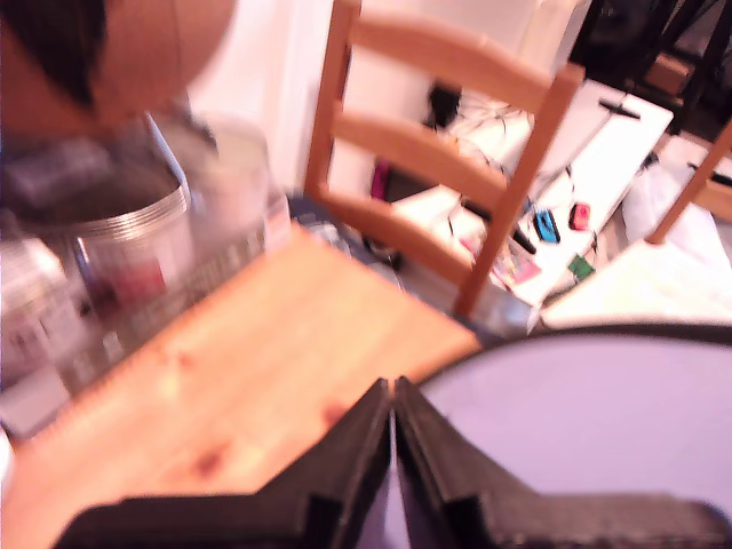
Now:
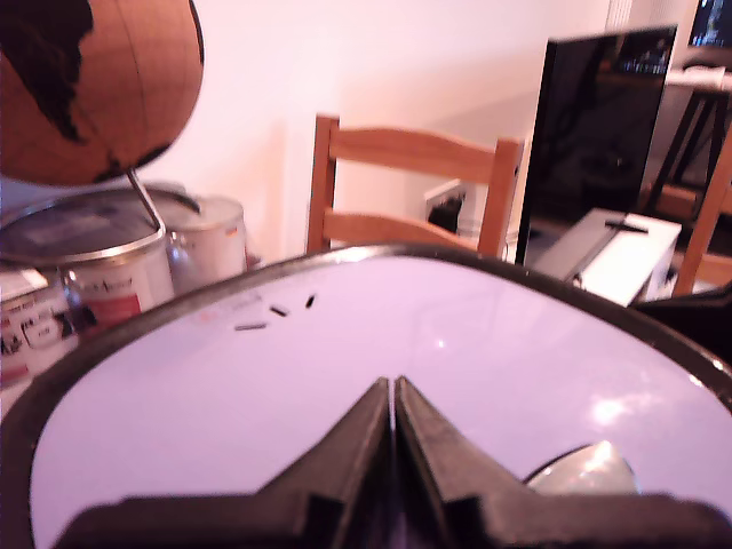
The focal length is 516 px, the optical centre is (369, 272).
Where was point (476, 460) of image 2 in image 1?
on the gripper
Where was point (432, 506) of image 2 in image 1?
on the gripper
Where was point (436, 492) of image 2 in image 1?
on the gripper
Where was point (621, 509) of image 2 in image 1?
on the gripper
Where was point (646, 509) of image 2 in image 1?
on the gripper
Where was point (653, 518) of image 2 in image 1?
on the gripper
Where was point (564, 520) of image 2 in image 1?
on the gripper
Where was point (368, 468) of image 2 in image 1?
on the gripper
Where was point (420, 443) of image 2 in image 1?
on the gripper
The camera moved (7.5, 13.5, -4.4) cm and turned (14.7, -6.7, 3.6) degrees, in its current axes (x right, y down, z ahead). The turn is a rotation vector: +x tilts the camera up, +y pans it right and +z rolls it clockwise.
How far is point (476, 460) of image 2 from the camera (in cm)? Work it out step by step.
Same point in image 1: it moves with the camera, so can't triangulate
Depth by eye ≈ 8.8 cm
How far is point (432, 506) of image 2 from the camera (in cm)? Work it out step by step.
Same point in image 1: it moves with the camera, so can't triangulate
Depth by eye ≈ 8.1 cm
